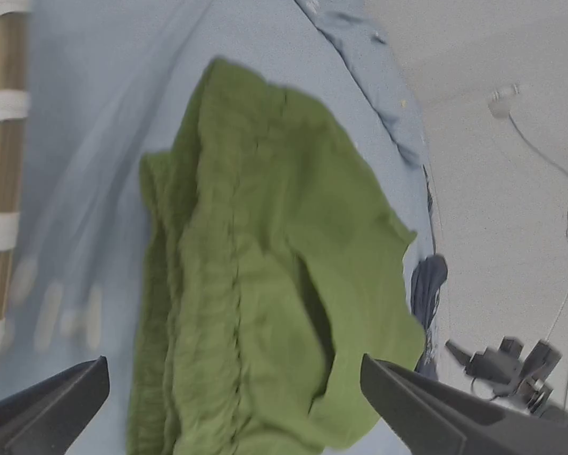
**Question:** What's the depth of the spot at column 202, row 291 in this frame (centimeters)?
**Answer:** about 9.3 cm

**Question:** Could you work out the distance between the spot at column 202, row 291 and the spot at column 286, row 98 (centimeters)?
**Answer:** about 8.6 cm

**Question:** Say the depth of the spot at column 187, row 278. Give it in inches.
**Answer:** about 3.6 in

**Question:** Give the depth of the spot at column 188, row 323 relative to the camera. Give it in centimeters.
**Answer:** about 8.8 cm

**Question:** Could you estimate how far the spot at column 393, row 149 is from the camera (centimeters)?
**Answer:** about 70.1 cm

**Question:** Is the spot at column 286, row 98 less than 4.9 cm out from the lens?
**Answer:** no

